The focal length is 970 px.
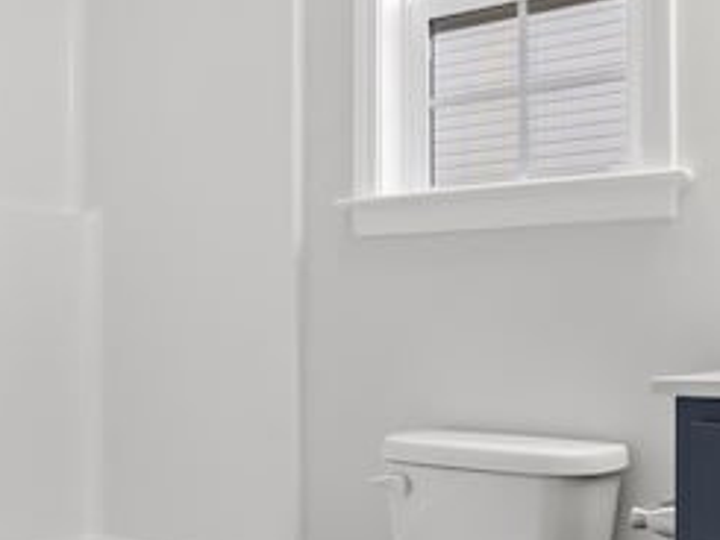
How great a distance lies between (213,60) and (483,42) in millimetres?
679

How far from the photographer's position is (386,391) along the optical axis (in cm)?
202

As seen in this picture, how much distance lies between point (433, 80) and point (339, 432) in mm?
793

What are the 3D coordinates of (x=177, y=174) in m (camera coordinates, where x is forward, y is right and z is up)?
(2.42, -0.43, 0.23)

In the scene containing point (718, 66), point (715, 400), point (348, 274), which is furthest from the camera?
point (348, 274)

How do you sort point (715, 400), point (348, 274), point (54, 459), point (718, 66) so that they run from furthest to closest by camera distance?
point (54, 459) → point (348, 274) → point (718, 66) → point (715, 400)

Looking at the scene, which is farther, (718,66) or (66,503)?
(66,503)

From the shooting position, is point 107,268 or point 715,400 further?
point 107,268

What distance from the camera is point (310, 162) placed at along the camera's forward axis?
2.19 metres

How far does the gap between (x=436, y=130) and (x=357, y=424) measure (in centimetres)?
66

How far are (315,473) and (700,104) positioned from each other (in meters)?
1.11

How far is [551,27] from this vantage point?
196 cm

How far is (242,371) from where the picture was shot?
2255 millimetres

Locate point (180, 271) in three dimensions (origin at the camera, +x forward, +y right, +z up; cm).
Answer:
(240, -43, -1)

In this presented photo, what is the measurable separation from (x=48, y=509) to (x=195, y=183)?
0.89 meters

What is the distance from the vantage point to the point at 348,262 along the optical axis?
83.0 inches

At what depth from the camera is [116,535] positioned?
2.48m

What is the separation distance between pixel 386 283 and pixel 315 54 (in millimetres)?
546

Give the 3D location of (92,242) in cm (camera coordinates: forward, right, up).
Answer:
(262, -69, 7)

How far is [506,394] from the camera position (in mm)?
1834

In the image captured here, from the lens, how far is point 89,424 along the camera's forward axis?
256cm

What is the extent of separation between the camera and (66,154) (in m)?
2.63
